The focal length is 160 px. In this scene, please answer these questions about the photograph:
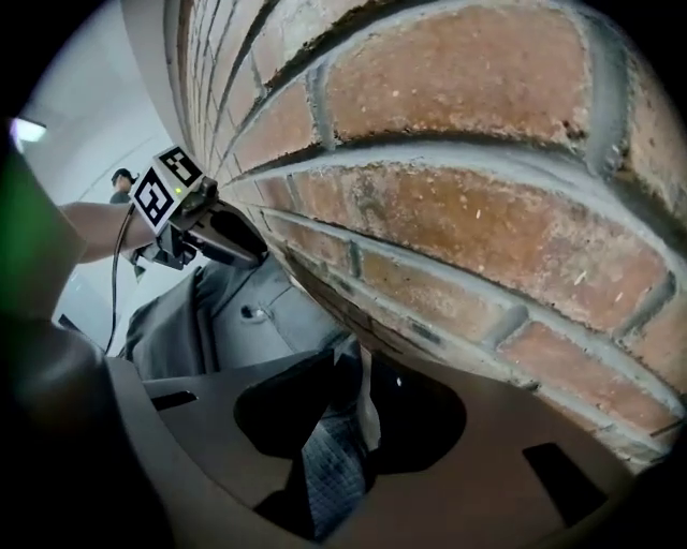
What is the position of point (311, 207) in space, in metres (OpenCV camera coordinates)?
(-0.035, -0.057, 0.132)

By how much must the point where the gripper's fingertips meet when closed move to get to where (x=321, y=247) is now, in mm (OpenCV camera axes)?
(-26, -81, 62)

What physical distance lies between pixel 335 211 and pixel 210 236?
166 mm

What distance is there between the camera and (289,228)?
8.05 inches

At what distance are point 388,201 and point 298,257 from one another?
204mm

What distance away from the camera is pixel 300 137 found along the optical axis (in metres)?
0.09

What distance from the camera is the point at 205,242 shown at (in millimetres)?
153

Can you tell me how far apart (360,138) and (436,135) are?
0.04 meters

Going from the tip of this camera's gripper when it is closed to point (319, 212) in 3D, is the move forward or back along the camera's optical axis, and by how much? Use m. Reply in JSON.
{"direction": "forward", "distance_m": 0.023}

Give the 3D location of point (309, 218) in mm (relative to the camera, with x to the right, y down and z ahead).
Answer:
(-41, -53, 147)

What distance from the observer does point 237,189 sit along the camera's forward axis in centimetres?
29.3

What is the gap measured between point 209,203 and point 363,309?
255 mm

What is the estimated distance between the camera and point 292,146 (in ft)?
0.32

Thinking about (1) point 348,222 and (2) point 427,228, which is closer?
(2) point 427,228

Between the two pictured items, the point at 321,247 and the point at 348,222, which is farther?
the point at 321,247

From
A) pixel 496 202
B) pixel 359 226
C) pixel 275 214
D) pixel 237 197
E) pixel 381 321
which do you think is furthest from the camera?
pixel 237 197

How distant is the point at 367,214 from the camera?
9.3 centimetres

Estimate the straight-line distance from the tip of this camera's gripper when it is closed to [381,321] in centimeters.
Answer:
8.2

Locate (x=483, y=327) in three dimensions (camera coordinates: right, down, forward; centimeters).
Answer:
(7.8, 3.2, 7.9)

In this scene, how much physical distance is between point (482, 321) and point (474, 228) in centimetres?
5.7

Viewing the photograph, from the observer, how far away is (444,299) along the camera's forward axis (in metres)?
0.09

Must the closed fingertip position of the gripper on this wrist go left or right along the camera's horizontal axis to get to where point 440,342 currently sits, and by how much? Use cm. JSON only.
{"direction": "right", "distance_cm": 8.1}

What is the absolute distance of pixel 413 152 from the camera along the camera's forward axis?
53 mm

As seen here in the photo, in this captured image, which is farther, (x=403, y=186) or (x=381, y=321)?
(x=381, y=321)

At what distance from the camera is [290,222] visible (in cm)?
18.8

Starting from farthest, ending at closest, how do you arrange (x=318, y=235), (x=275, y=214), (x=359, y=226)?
(x=275, y=214)
(x=318, y=235)
(x=359, y=226)
